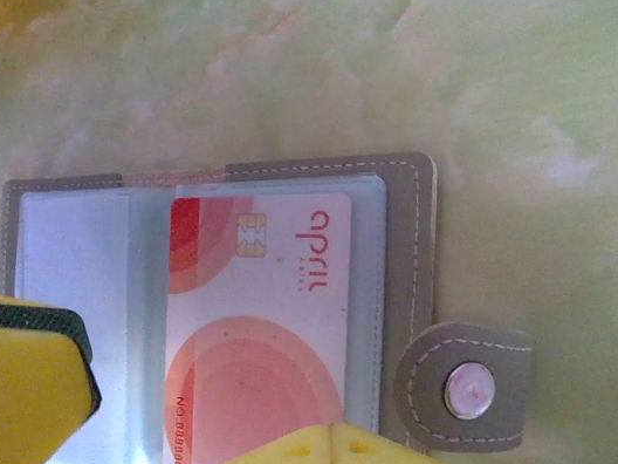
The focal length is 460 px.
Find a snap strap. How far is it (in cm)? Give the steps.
Position in the image: (466, 391)
Edges: (451, 451), (471, 324)
Size in the image = sqrt((471 - 451)^2 + (451 - 324)^2) = 129 px
Actual size: about 2.2 cm
Depth = focal length * actual size / size in the image = 460 * 2.2 / 129 = 7.8 cm
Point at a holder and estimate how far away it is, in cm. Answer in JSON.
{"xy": [75, 257], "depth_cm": 14.8}
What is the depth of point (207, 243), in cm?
12.4
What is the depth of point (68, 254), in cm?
15.0
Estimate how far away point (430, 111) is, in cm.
10.9
